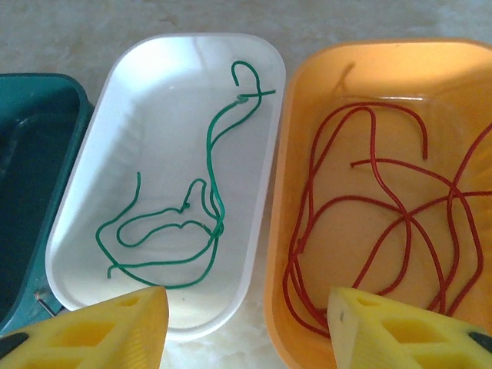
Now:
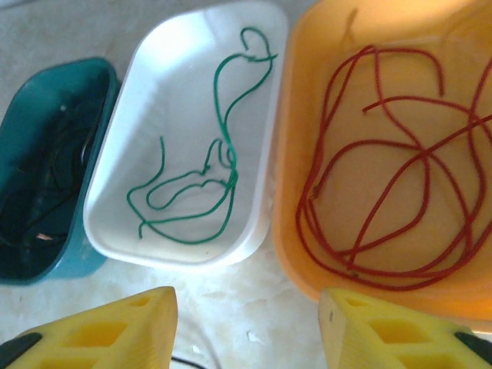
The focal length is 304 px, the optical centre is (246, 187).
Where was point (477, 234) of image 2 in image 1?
[449, 301]
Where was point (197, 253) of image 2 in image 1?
[172, 298]
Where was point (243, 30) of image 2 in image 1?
[235, 63]
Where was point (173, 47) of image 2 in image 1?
[154, 67]
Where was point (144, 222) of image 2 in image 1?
[114, 265]
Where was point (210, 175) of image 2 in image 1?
[189, 214]
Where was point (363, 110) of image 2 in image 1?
[350, 164]
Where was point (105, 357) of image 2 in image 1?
on the gripper
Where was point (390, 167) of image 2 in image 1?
[373, 226]
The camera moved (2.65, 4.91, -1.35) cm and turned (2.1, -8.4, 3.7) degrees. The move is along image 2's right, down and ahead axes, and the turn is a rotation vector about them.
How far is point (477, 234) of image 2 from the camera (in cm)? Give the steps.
Same point in image 1: (449, 301)
Lens distortion: small
With the camera's turn undone = (449, 301) rotated by (-2.1, 8.4, -3.7) degrees = (534, 312)
Parallax in y = 312 - 234 = 78 px
Pixels from centre = 312 - 187 = 125 px
Depth = (focal length * move down - pixels from centre * move ahead) / parallax = (304 * 4.91 - 125 * (-1.35)) / 78 = (1492.64 - (-168.75)) / 78 = 1661.39 / 78 = 21.3 cm
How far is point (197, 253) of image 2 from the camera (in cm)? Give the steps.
Same point in image 1: (172, 298)
Lens distortion: small
With the camera's turn undone = (172, 298) rotated by (-2.1, 8.4, -3.7) degrees = (225, 311)
Parallax in y = 311 - 253 = 58 px
Pixels from centre = 311 - 187 = 124 px
Depth = (focal length * move down - pixels from centre * move ahead) / parallax = (304 * 4.91 - 124 * (-1.35)) / 58 = (1492.64 - (-167.4)) / 58 = 1660.04 / 58 = 28.6 cm
